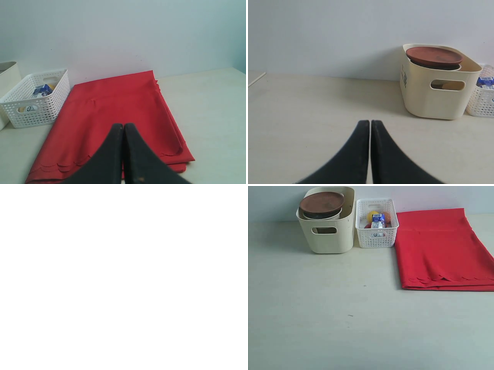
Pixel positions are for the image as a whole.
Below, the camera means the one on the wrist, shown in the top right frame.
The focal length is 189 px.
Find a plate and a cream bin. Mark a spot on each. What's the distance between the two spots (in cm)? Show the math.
Plate: at (434, 55), depth ≈ 50.0 cm
Cream bin: at (440, 91), depth ≈ 44.7 cm
Difference in the image plane ≈ 9.3 cm
Depth difference = 50.0 − 44.7 = 5.3 cm
Straight-line distance = √(difference in the image plane² + depth difference²) = √(9.3² + 5.3²) = 10.7 cm
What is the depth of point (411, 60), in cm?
49.3
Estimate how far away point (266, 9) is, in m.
0.549
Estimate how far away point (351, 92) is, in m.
0.583
